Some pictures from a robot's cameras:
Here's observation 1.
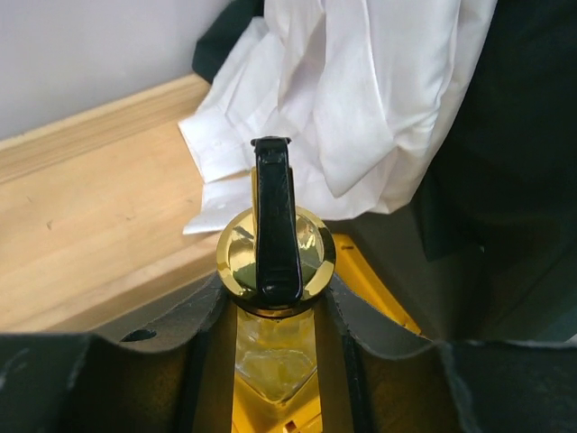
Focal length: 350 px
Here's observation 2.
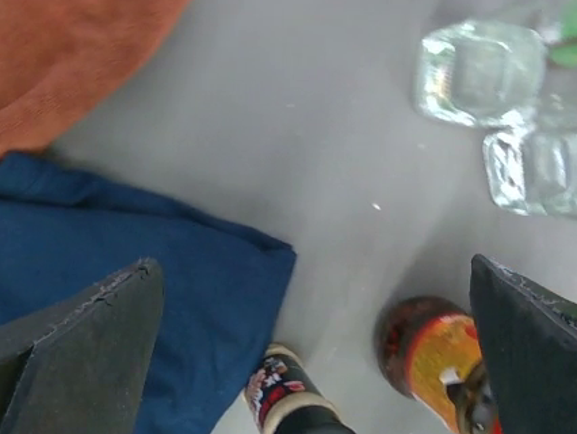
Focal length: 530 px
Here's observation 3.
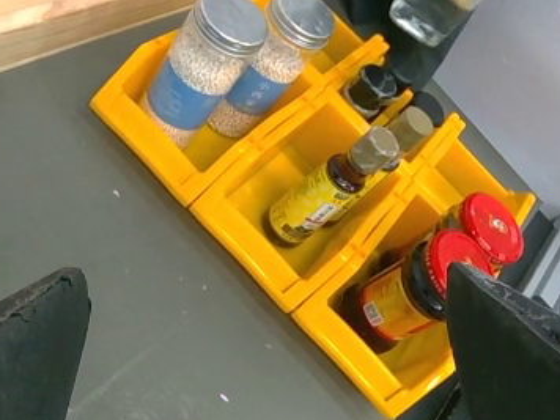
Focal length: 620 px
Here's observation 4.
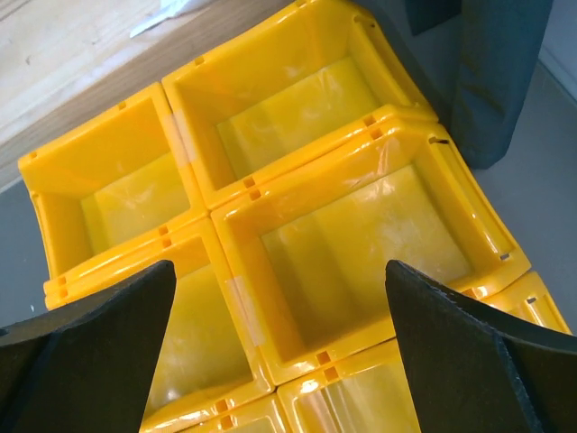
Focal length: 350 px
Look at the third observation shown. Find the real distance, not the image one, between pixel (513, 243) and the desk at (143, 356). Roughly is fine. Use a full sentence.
The distance of pixel (513, 243) from the desk at (143, 356) is about 313 mm.

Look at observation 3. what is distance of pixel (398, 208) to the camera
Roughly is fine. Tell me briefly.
Pixel (398, 208) appears at a camera distance of 560 mm.

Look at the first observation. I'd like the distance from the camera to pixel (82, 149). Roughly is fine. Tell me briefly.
The distance from the camera to pixel (82, 149) is 444 mm.

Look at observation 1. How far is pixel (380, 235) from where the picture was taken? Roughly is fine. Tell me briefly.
Pixel (380, 235) sits 411 mm from the camera.

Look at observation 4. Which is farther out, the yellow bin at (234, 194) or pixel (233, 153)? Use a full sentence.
Between the yellow bin at (234, 194) and pixel (233, 153), the one lying at greater depth is pixel (233, 153).

